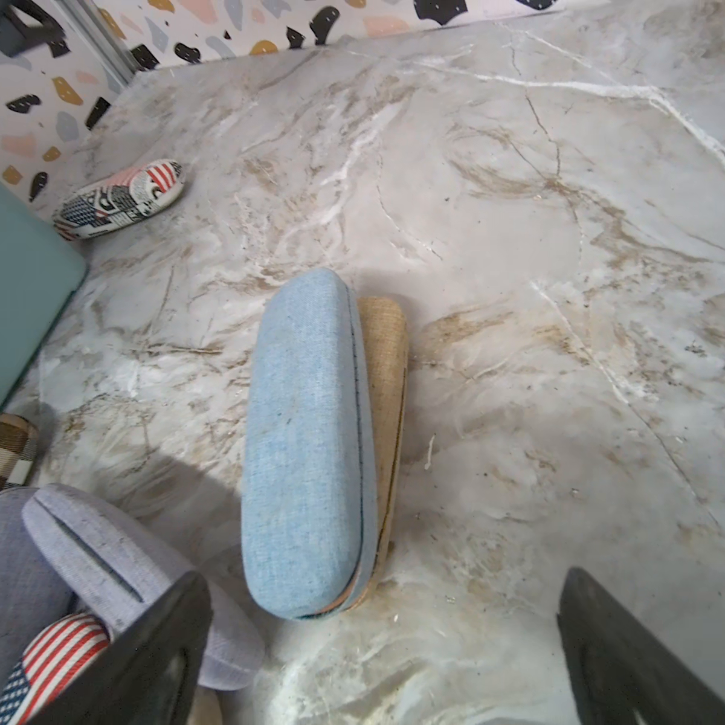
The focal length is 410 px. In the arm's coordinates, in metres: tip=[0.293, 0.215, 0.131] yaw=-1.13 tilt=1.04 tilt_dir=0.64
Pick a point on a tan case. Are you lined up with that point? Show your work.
Tan case: at (387, 377)
Going straight down, the gripper lands at: (463, 610)
Gap right in the image ≈ -0.027 m
Gap up in the image ≈ 0.100 m
Image right, in the arm's axes = (cos(yaw), sin(yaw)) = (cos(-1.13), sin(-1.13)) = (0.427, -0.904)
Image up, in the arm's axes = (-sin(yaw), cos(yaw)) = (0.904, 0.427)
Move = gap right × image right + gap up × image up = -0.027 × (0.427, -0.904) + 0.100 × (0.904, 0.427) = (0.079, 0.067) m
New position = tip + move = (0.293, 0.215) + (0.079, 0.067) = (0.372, 0.282) m
Length of the move = √(0.079² + 0.067²) = 0.104 m
Lined up (within 0.02 m)? 0.104 ≥ 0.02, so no
